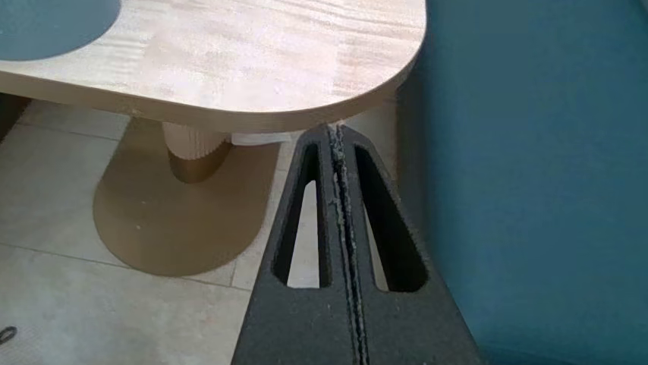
The camera is separated from the light wood-grain table at 270,32 by 0.35 metres.
From the viewpoint, the surface at 609,166 is farther than the surface at 463,245 by approximately 0.11 metres.
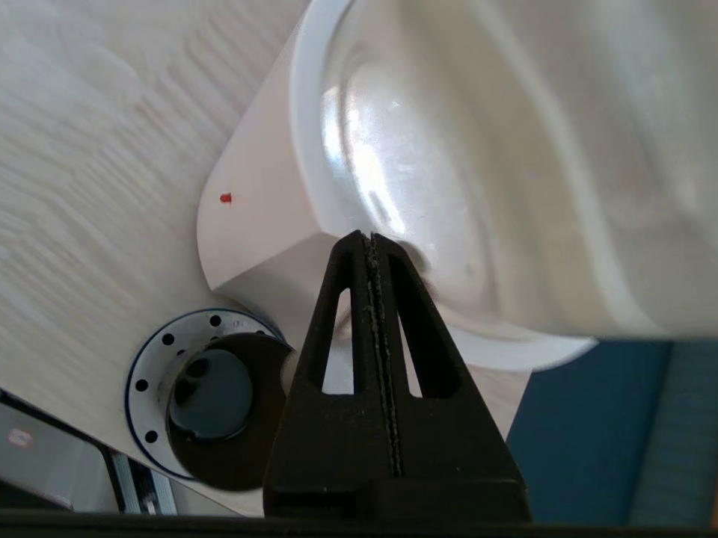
The camera is separated from the tray at 151,350 by 0.31 metres.
From the viewpoint, the surface at 535,464 is farther than the surface at 15,86 by approximately 0.54 metres.
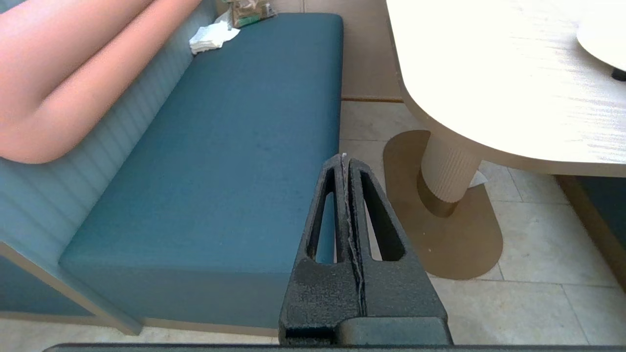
The camera is separated from the surface at 481,307 by 1.05 metres.
From the viewpoint, the ribbed pedestal at 448,168 is farther than the surface at 538,89 by approximately 0.64 metres.
